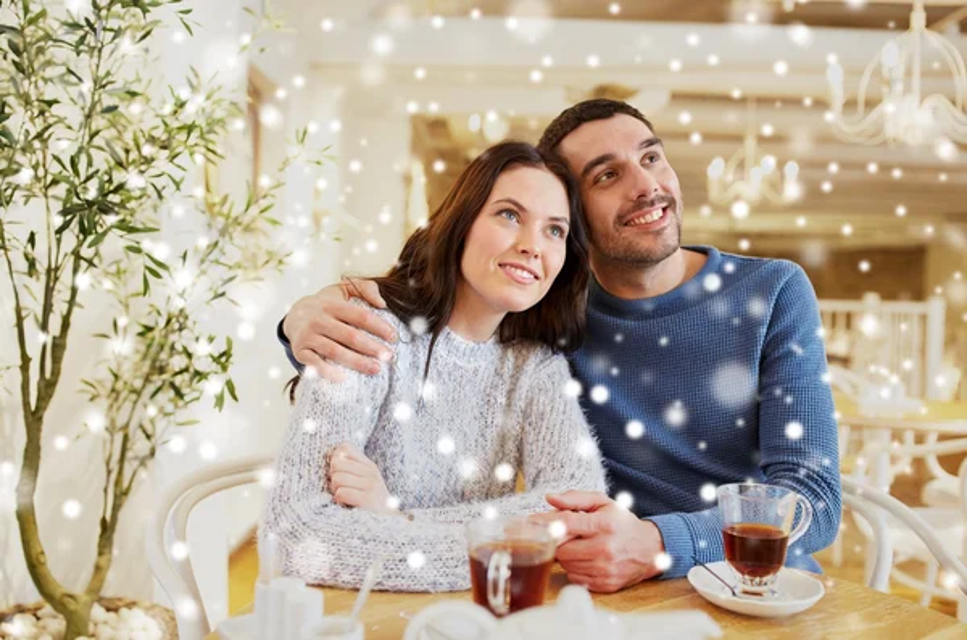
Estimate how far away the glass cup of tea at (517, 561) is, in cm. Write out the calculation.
Edge pixels: (504, 517), (504, 616)
True span ~ 9.0 cm
Apparent span = 616 - 517 = 99 px
Focal length ~ 900 px
Distance = focal length * true span / apparent span = 900 * 9.0 / 99 = 81.8 cm
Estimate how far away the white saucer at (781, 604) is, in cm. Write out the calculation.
Edge pixels: (686, 576), (825, 592)
True span ~ 14.9 cm
Apparent span = sqrt((825 - 686)**2 + (592 - 576)**2) = 140 px
Distance = focal length * true span / apparent span = 900 * 14.9 / 140 = 95.8 cm
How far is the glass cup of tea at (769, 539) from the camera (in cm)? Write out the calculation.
Edge pixels: (764, 484), (764, 597)
True span ~ 12.0 cm
Apparent span = 597 - 484 = 113 px
Distance = focal length * true span / apparent span = 900 * 12.0 / 113 = 95.6 cm
